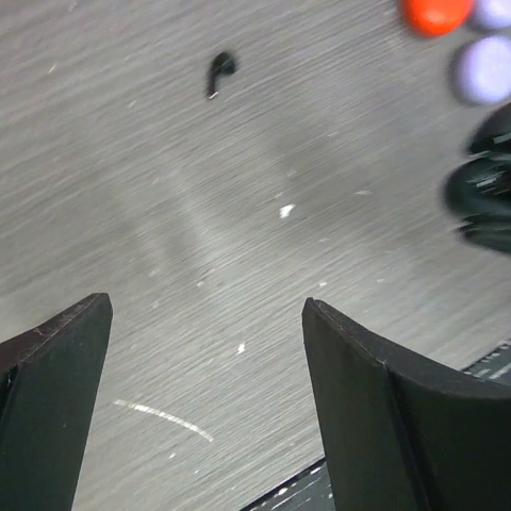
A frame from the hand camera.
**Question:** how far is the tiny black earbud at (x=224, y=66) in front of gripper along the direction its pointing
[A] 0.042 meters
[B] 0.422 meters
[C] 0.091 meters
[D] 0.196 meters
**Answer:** D

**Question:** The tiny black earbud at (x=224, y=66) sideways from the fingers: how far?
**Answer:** Right 0.010 meters.

